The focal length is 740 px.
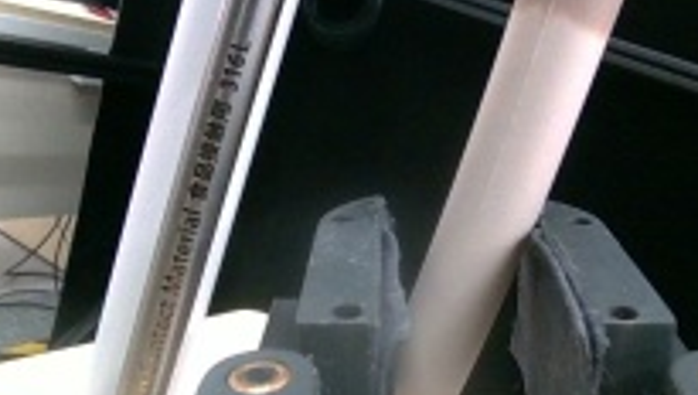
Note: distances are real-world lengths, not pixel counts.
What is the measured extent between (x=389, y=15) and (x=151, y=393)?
1.321 m

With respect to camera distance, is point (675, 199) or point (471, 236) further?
point (675, 199)

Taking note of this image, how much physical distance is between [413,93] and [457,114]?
97mm

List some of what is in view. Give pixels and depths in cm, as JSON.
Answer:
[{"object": "ladle handle", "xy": [532, 114], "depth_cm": 9.3}]

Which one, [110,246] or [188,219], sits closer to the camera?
[188,219]

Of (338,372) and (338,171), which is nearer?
(338,372)

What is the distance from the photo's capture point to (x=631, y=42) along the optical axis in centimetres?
114.2

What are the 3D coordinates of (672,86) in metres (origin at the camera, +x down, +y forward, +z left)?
(-0.171, 1.117, -0.500)

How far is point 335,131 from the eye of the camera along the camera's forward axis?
1449 millimetres

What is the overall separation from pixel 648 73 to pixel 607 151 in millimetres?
136

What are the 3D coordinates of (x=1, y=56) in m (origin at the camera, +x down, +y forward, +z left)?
(-0.201, 1.079, 0.493)

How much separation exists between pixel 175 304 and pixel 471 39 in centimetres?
124.5

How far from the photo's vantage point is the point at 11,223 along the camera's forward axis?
76.75 inches

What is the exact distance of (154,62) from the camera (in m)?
1.323

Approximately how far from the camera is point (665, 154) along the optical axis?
1127 mm

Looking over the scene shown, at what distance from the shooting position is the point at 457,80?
130.8cm

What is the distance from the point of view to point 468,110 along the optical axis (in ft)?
4.267

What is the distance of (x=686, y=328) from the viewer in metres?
1.120
